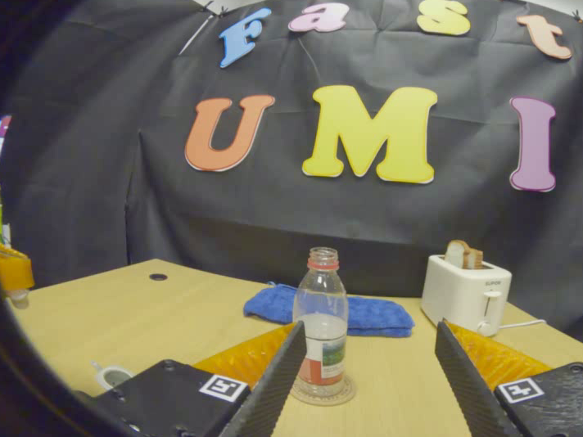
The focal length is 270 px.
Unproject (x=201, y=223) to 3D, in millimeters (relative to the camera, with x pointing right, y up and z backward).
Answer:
(-307, -18, -848)

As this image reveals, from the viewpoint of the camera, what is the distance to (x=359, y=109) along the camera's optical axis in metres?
0.661

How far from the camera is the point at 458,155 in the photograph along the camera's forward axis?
550mm

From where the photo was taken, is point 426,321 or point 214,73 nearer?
point 426,321

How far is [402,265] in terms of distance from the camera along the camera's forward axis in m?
0.628

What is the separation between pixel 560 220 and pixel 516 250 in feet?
0.550

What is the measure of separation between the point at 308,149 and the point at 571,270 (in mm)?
876

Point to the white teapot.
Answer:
[110,376]

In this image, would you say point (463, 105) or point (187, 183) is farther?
point (187, 183)

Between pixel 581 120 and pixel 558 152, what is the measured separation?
0.181 metres

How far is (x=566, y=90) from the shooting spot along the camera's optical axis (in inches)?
13.60

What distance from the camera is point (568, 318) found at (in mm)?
375

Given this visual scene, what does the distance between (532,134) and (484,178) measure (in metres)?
0.213

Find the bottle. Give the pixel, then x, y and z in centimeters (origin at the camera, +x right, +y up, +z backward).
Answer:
(321, 326), at (2.3, -12.2, -24.1)

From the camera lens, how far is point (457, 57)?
540 millimetres

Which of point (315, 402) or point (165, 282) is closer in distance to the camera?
point (315, 402)

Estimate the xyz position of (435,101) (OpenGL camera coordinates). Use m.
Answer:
(0.370, 0.371, -0.571)

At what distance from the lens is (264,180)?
0.760m

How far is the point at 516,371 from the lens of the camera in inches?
2.30

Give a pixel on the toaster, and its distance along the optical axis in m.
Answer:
(465, 293), 0.375 m
